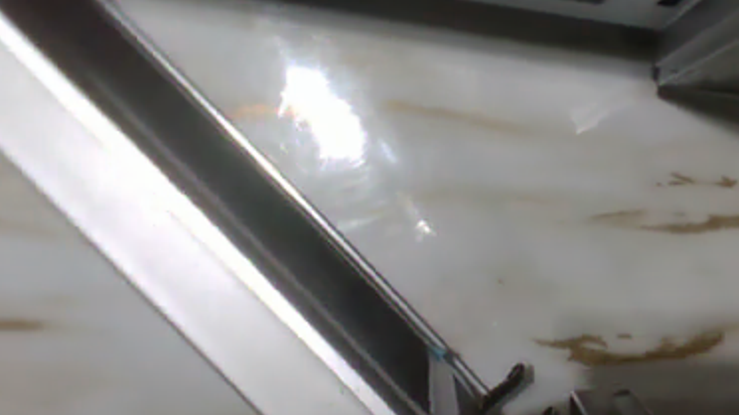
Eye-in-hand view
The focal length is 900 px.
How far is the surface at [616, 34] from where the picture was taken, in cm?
52.1 cm
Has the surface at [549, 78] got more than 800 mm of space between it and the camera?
No
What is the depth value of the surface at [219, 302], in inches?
10.1 in
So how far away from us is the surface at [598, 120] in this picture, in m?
0.522 m
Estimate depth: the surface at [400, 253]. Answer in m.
0.527 m
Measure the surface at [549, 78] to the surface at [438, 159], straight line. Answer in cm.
8.2 cm
